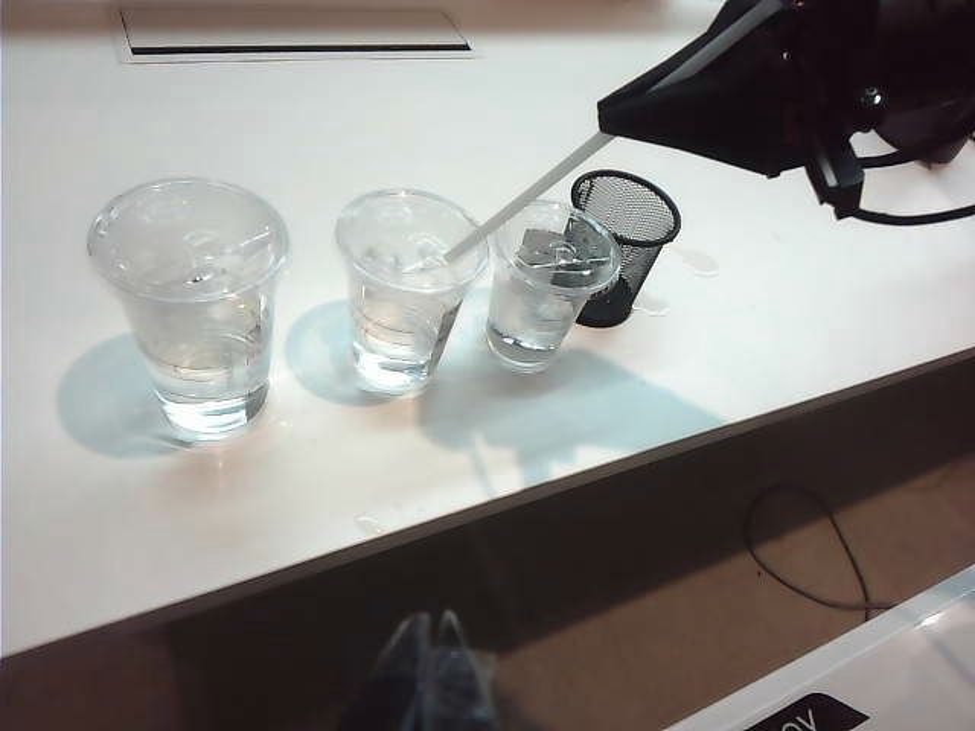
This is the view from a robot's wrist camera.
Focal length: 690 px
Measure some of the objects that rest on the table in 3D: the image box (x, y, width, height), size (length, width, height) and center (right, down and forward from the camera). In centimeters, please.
- clear plastic cup: [87, 178, 201, 262], [9.0, 8.3, 14.8], [-16.9, -2.2, 41.9] cm
- clear plastic cup: [335, 189, 153, 205], [9.0, 7.7, 12.5], [-5.9, -4.2, 48.0] cm
- clear plastic cup: [486, 201, 134, 172], [8.3, 7.0, 11.1], [4.1, -5.1, 52.4] cm

